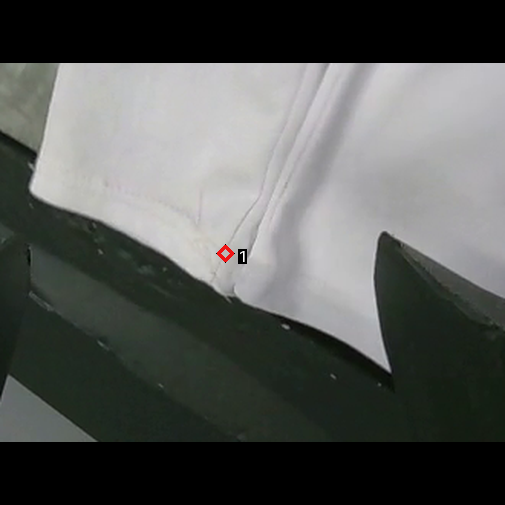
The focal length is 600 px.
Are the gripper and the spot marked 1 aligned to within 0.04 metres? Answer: No
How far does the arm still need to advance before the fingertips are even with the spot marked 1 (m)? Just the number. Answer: 0.058
